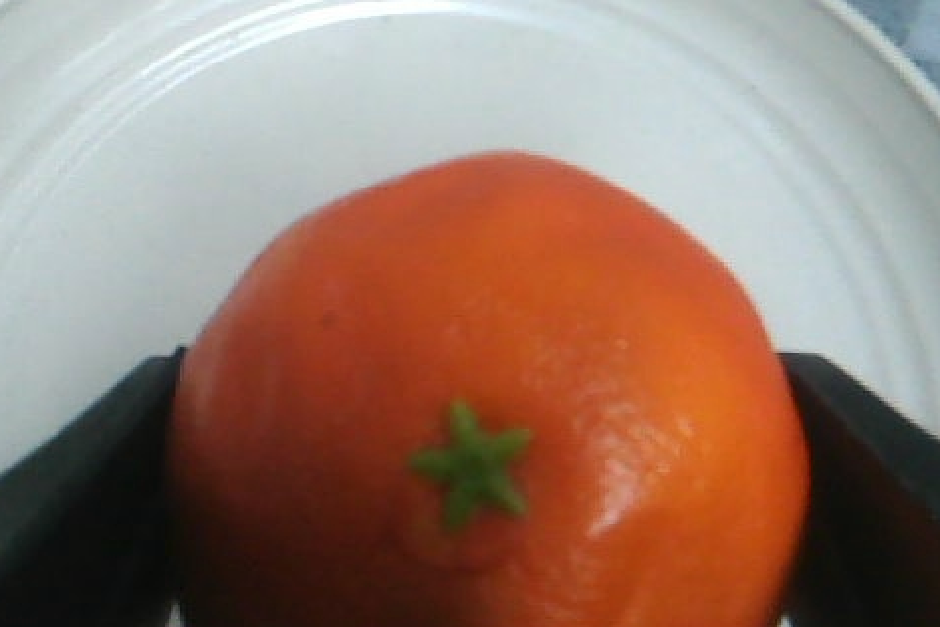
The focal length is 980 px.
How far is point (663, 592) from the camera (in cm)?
8.3
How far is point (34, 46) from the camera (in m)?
0.179
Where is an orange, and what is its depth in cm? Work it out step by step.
Location: (502, 306)
Edges: (171, 433), (800, 433)
Apparent size = 800 - 171 = 629 px
Physical size: about 6.3 cm
Depth = focal length * physical size / apparent size = 980 * 6.3 / 629 = 9.8 cm
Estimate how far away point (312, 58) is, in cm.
18.7
